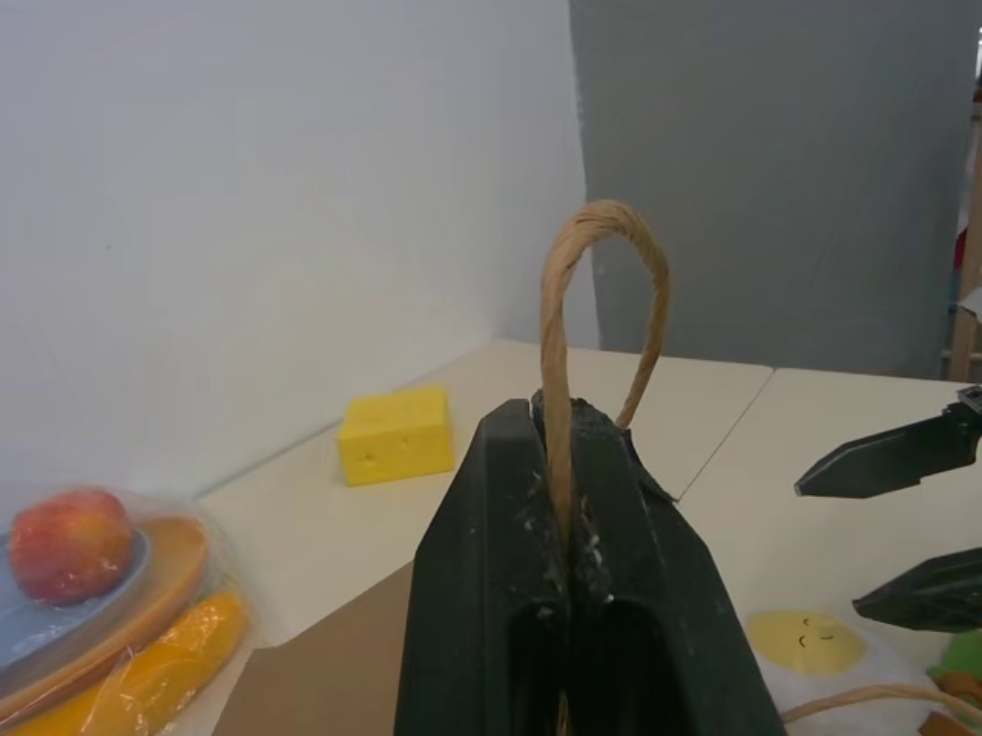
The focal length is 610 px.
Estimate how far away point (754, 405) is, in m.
0.568
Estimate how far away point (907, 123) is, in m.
0.831
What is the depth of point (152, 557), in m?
0.409
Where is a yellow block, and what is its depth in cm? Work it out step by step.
Position in the image: (393, 436)
Endpoints: (337, 444), (448, 428)
Size in pixels = √((448 - 337)² + (444 - 428)²) = 112 px
Actual size ≈ 9.9 cm
Distance from the camera = focal length · actual size / size in pixels = 610 · 9.9 / 112 = 53.9 cm
